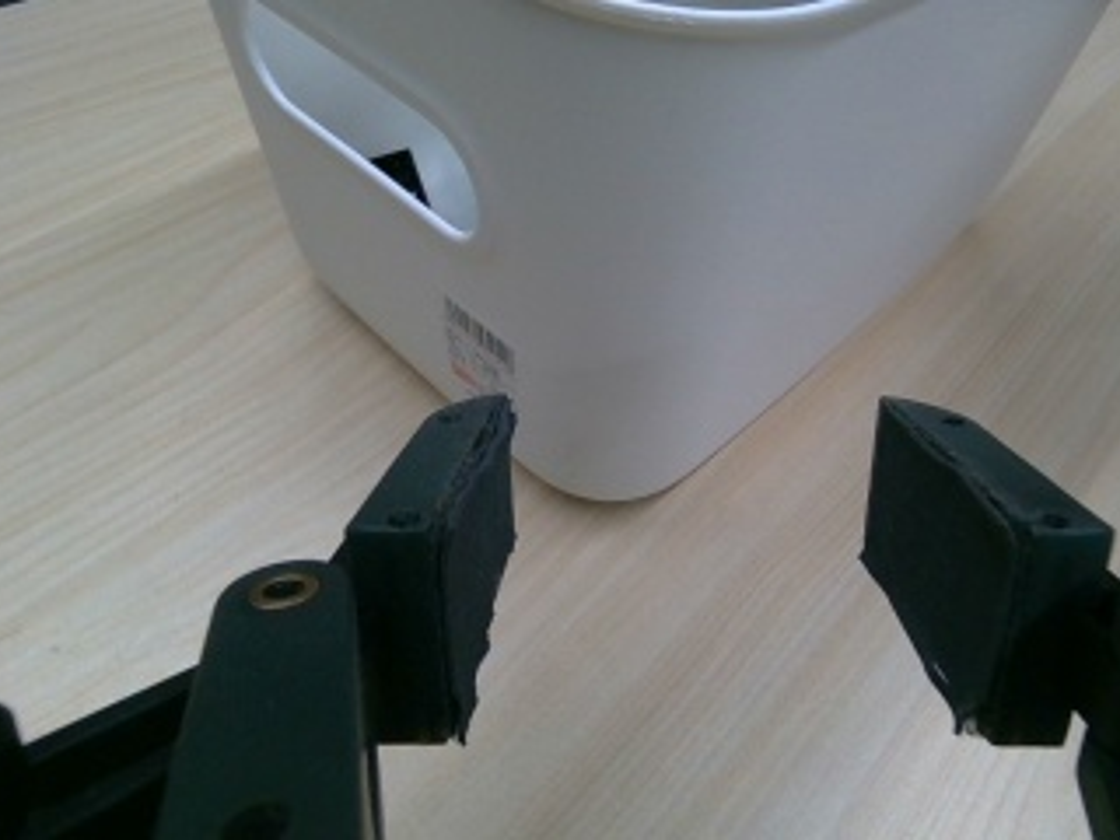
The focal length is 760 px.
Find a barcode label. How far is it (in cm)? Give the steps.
Location: (484, 358)
Edge pixels: (445, 324), (509, 389)
Size in the image = √((509 - 445)² + (389 - 324)²) = 91 px
Actual size ≈ 2.4 cm
Depth = focal length · actual size / size in the image = 760 · 2.4 / 91 = 20.0 cm
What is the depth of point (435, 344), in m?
0.205
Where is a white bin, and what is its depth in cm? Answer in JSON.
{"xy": [708, 166], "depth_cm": 12.2}
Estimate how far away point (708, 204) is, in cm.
13.0
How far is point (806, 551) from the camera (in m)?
0.223
